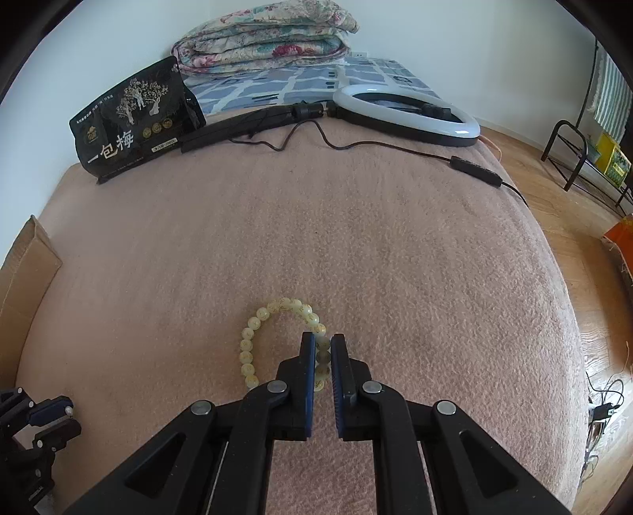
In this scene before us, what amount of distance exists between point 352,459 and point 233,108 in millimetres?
594

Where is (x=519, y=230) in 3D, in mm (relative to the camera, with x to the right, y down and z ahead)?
(205, -46, 183)

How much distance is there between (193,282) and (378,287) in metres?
0.132

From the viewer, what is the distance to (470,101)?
1013mm

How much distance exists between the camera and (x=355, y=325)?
14.2 centimetres

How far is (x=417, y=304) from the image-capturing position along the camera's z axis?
14.8 cm

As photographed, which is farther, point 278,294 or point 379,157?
point 379,157

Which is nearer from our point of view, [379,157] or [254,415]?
[254,415]

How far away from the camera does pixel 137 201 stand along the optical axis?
23.2 centimetres

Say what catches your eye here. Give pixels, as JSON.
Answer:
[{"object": "pale yellow-green beaded bracelet", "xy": [247, 344]}]

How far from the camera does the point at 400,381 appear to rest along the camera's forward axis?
123 millimetres

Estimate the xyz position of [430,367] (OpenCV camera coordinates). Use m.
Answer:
(0.066, 0.054, 0.126)

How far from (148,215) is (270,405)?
247 millimetres

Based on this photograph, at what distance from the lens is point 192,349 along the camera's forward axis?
13.7 centimetres

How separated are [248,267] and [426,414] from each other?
14.3 cm

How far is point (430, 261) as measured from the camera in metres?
0.165

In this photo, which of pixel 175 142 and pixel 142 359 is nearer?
pixel 142 359

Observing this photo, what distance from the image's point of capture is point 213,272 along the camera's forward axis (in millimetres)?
168
